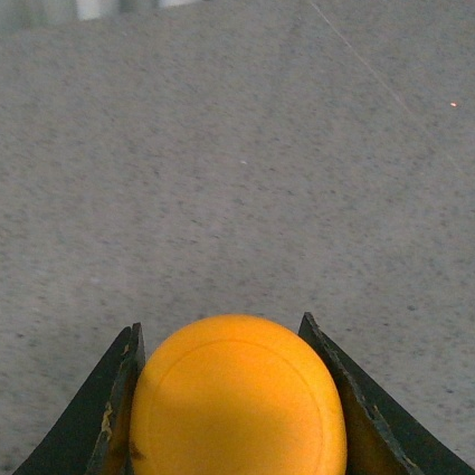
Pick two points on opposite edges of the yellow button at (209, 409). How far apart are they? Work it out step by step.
True span ≈ 3.5 cm
Edges: (133, 409), (341, 409)
Apparent span = 341 − 133 = 208 px
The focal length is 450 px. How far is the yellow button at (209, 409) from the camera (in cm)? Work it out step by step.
Distance = focal length × true span / apparent span = 450 × 3.5 / 208 = 7.6 cm
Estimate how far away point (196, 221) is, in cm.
29.5
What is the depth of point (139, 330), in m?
0.094
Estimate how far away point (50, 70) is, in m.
0.377
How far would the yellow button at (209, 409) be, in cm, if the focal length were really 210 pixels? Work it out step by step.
Distance = focal length × true span / apparent span = 210 × 3.5 / 208 = 3.5 cm
